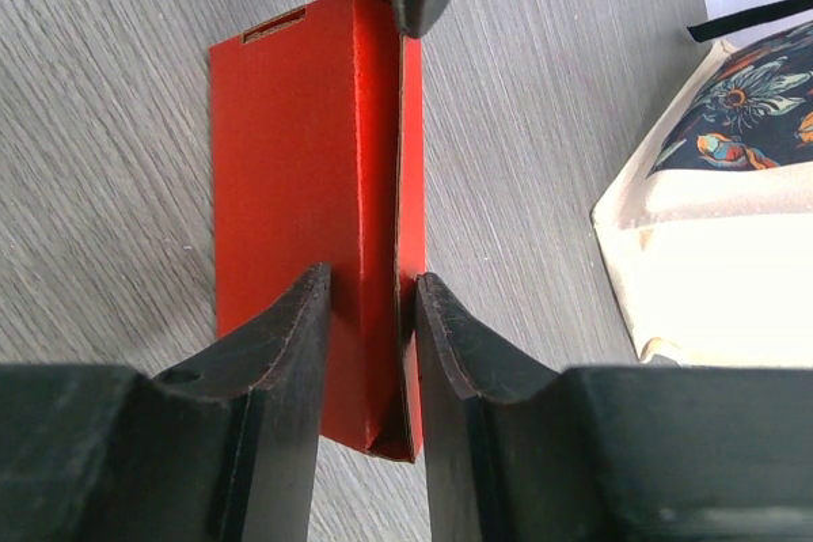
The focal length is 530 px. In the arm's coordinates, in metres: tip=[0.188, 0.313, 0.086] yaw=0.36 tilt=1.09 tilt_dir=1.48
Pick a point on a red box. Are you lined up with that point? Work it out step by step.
Red box: pixel (316, 88)
Spot straight below the gripper: (370, 281)
Gap right in the image ≈ -0.014 m
Gap up in the image ≈ 0.053 m
Image right, in the arm's axes = (cos(yaw), sin(yaw)) = (cos(0.36), sin(0.36)) = (0.936, 0.352)
Image up, in the arm's axes = (-sin(yaw), cos(yaw)) = (-0.352, 0.936)
Move = gap right × image right + gap up × image up = -0.014 × (0.936, 0.352) + 0.053 × (-0.352, 0.936) = (-0.032, 0.045) m
Target = tip + move = (0.188, 0.313) + (-0.032, 0.045) = (0.156, 0.358) m
Distance to move = √((-0.032)² + 0.045²) = 0.055 m
Lined up (within 0.02 m)? 0.055 ≥ 0.02, so no
